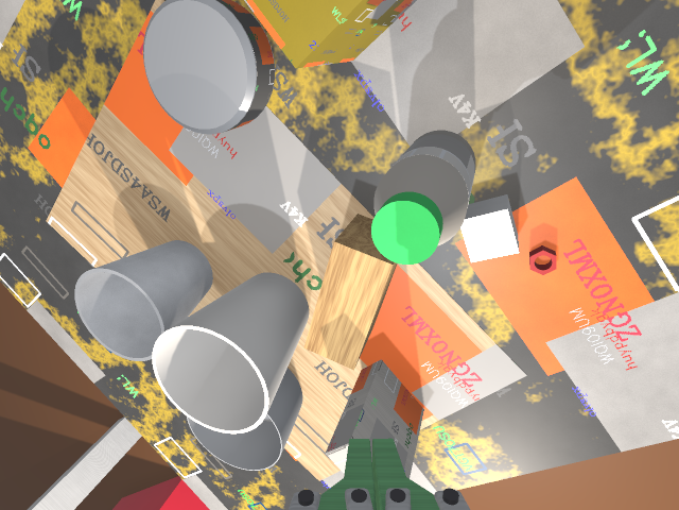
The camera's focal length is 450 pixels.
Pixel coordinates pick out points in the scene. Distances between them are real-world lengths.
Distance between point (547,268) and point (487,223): 6 centimeters
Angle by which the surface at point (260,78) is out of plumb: 2°
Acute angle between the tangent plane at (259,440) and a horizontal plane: 85°
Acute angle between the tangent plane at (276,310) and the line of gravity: 8°
